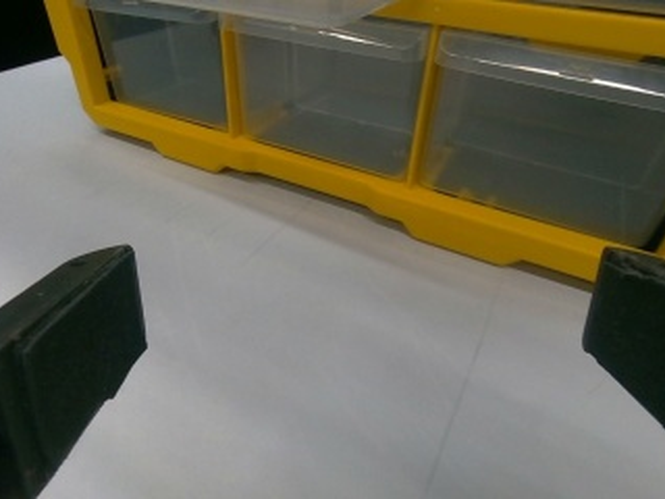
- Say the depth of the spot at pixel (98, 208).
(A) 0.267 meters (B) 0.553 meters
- (A)
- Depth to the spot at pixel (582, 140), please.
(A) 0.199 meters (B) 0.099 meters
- (A)
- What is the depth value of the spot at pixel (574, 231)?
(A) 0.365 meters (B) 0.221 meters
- (B)
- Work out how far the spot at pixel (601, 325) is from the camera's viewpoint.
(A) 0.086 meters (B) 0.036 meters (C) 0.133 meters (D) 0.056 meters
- (A)
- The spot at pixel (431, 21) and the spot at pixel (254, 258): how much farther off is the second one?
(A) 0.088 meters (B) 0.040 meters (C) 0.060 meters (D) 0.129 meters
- (B)
